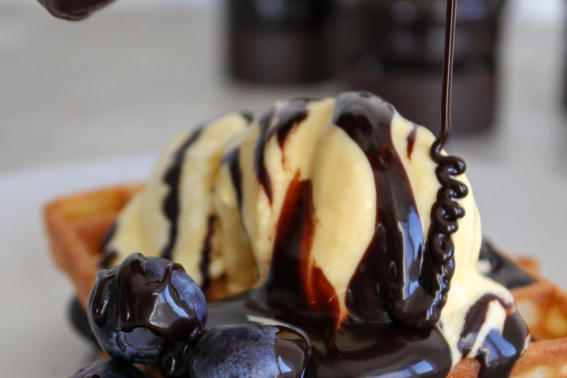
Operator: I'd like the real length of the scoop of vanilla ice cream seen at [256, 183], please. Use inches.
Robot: 2.2 in
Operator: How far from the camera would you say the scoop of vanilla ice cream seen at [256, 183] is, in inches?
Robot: 9.8 in
